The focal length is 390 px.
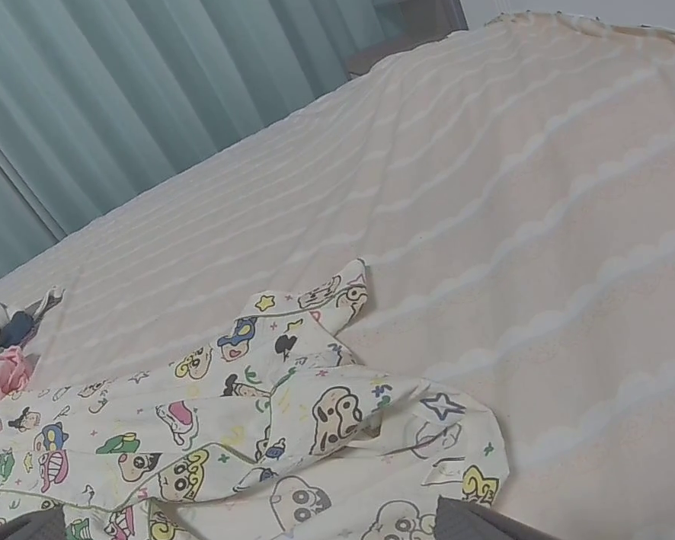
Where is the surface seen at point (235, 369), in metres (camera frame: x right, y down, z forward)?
(-0.093, 0.091, 0.347)

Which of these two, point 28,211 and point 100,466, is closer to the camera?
point 100,466

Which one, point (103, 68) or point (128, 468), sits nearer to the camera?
point (128, 468)

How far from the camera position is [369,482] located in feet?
0.74

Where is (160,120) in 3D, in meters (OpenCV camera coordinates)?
(-0.640, -0.582, 1.354)

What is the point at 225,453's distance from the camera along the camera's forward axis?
0.882 feet

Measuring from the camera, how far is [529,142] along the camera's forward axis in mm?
364

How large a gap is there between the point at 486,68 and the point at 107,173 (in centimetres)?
142.8

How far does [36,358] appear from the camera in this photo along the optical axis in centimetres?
55.5

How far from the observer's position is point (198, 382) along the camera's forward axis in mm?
350

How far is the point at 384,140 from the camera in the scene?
23.28 inches

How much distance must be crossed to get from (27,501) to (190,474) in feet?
0.77

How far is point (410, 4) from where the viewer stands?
3.826 feet

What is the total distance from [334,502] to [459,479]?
77 mm

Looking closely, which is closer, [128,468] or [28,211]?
[128,468]

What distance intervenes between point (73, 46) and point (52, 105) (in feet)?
0.80

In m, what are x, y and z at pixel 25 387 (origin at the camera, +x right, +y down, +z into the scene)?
(-0.498, 0.184, 0.488)

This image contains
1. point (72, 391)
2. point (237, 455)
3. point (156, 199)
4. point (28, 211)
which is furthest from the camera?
point (28, 211)

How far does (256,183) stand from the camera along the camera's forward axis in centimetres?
77.9

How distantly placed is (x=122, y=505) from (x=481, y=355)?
306 mm

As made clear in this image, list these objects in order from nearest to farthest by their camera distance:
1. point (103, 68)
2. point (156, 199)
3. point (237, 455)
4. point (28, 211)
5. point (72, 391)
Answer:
1. point (237, 455)
2. point (72, 391)
3. point (156, 199)
4. point (103, 68)
5. point (28, 211)

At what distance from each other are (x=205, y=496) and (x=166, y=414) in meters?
0.11

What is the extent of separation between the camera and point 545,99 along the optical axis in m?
0.38
